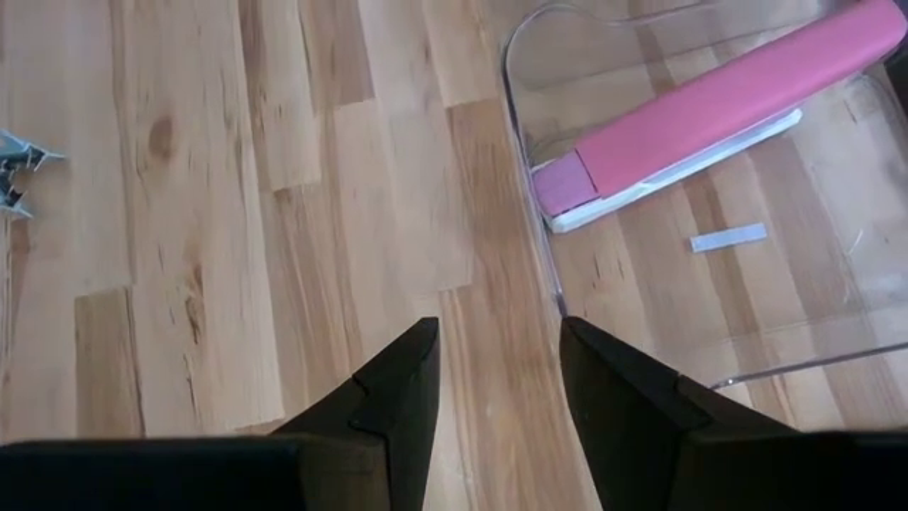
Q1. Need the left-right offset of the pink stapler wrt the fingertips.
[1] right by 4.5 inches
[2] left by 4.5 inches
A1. 1

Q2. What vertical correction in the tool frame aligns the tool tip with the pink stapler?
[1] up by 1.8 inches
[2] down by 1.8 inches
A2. 1

